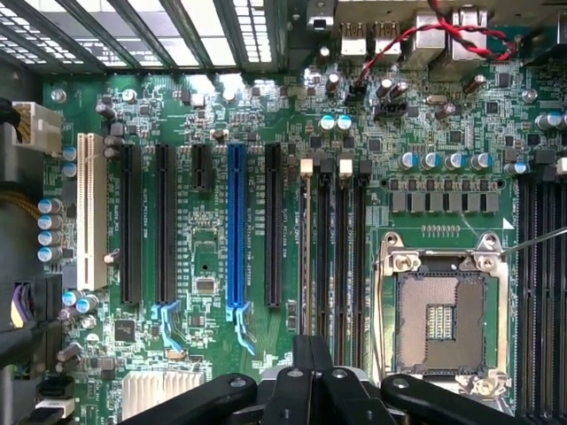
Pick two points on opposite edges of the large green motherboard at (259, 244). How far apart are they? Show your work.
Actual size ≈ 26.3 cm
Endpoints: (63, 251), (515, 235)
Size in pixels = √((515 − 63)² + (251 − 235)²) = 452 px
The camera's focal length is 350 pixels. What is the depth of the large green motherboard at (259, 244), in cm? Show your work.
Depth = focal length × actual size ÷ size in pixels = 350 × 26.3 ÷ 452 = 20.4 cm
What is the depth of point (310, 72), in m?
0.200
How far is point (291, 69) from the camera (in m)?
0.201
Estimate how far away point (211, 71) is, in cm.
20.0
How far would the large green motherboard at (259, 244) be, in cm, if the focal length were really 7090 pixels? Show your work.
Depth = focal length × actual size ÷ size in pixels = 7090 × 26.3 ÷ 452 = 412.5 cm
